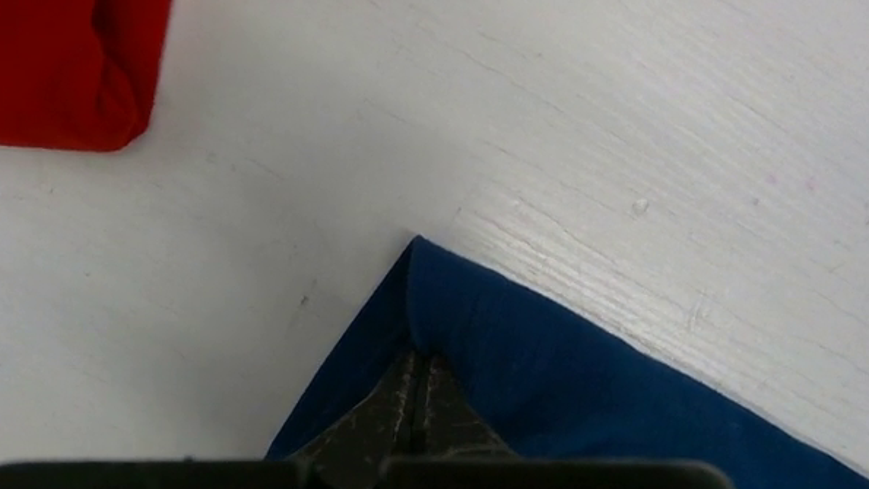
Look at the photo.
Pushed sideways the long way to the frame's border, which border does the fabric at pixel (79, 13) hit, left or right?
right

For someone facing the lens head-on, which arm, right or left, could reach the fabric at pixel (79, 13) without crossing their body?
right

